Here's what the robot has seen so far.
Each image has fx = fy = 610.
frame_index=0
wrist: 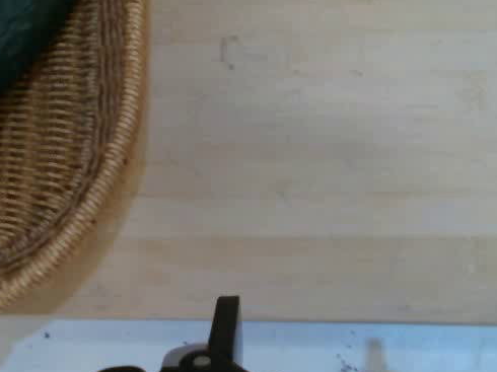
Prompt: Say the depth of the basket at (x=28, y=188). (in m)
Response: 0.356 m.

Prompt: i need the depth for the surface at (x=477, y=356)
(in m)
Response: 0.325 m.

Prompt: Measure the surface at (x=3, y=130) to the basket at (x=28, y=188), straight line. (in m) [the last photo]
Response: 0.040 m.

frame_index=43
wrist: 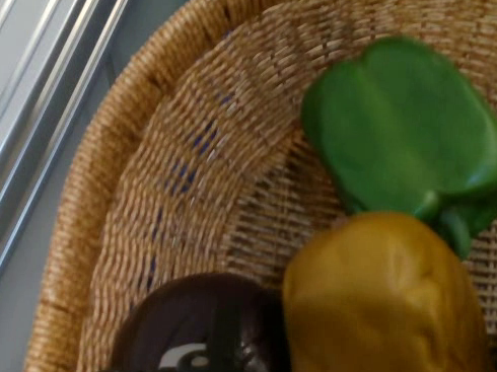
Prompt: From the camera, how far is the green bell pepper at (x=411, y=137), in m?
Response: 0.222 m.

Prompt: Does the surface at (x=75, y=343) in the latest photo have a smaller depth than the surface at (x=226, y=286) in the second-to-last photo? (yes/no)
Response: Yes.

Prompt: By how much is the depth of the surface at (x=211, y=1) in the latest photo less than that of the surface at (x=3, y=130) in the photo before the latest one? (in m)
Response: 0.112 m.

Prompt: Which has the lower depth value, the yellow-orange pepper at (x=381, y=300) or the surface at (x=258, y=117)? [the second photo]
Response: The yellow-orange pepper at (x=381, y=300).

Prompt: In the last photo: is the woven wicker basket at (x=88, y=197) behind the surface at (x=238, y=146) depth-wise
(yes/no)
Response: No.

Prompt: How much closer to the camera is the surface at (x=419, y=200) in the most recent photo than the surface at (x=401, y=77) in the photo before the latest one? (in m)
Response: 0.149 m.

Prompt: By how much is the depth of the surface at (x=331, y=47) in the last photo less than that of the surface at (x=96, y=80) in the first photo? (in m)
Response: 0.076 m.

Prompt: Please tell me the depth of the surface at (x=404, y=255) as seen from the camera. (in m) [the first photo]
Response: 0.340 m.

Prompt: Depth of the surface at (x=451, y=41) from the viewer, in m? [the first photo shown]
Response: 0.363 m.

